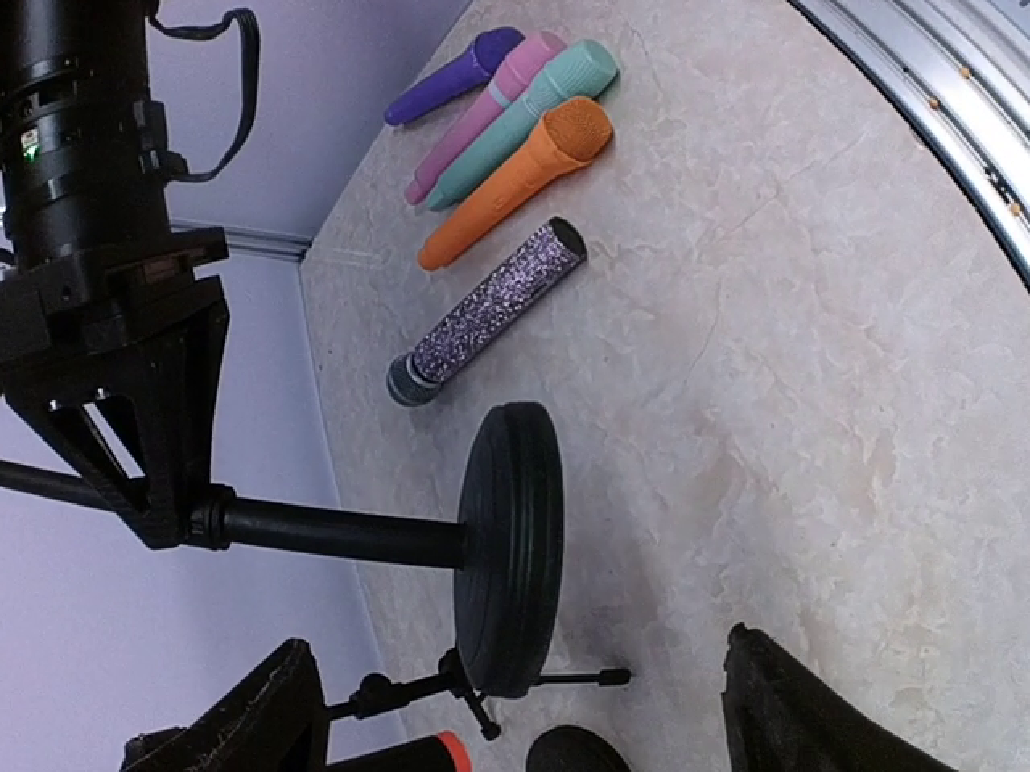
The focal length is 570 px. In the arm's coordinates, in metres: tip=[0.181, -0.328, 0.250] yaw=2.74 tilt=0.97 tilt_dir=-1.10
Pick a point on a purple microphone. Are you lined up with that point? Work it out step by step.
Purple microphone: at (416, 377)
Spot straight below the gripper: (869, 507)
Gap right in the picture ≈ -0.354 m
Gap up in the picture ≈ 0.104 m
Picture right, in the arm's axes = (cos(yaw), sin(yaw)) = (cos(2.74), sin(2.74)) = (-0.920, 0.391)
Picture up, in the arm's axes = (-sin(yaw), cos(yaw)) = (-0.391, -0.920)
Move = gap right × picture right + gap up × picture up = -0.354 × (-0.920, 0.391) + 0.104 × (-0.391, -0.920) = (0.285, -0.234) m
New position = tip + move = (0.181, -0.328) + (0.285, -0.234) = (0.466, -0.562) m
Distance to move = √(0.285² + (-0.234)²) = 0.369 m
Lined up (within 0.02 m)? 0.369 ≥ 0.02, so no
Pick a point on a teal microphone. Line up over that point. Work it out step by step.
Teal microphone: at (585, 68)
Spot straight below the gripper: (869, 507)
Gap right in the picture ≈ -0.144 m
Gap up in the picture ≈ 0.305 m
Picture right, in the arm's axes = (cos(yaw), sin(yaw)) = (cos(2.74), sin(2.74)) = (-0.920, 0.391)
Picture up, in the arm's axes = (-sin(yaw), cos(yaw)) = (-0.391, -0.920)
Move = gap right × picture right + gap up × picture up = -0.144 × (-0.920, 0.391) + 0.305 × (-0.391, -0.920) = (0.013, -0.337) m
New position = tip + move = (0.181, -0.328) + (0.013, -0.337) = (0.194, -0.665) m
Distance to move = √(0.013² + (-0.337)²) = 0.337 m
Lined up before moving (within 0.02 m)? 0.337 ≥ 0.02, so no
